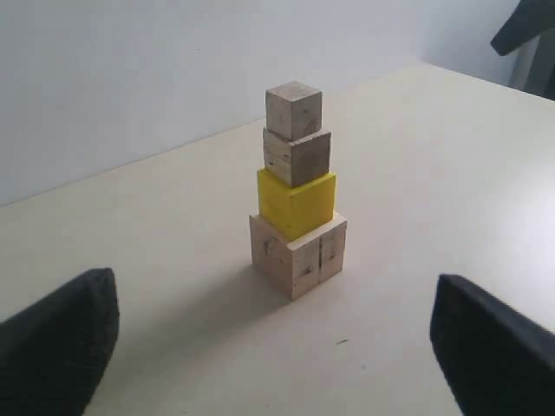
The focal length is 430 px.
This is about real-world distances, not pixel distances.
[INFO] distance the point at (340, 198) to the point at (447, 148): 244 mm
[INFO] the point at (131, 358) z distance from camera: 427 mm
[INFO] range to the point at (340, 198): 633 mm
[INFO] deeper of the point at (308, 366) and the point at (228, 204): The point at (228, 204)
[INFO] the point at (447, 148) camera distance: 742 mm
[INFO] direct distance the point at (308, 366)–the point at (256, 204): 268 mm
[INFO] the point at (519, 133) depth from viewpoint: 776 mm
